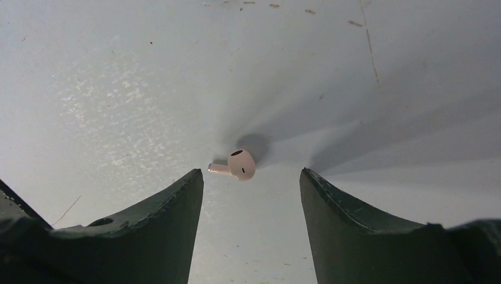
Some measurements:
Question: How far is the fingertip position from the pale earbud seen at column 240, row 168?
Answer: About 0.3 inches straight-line.

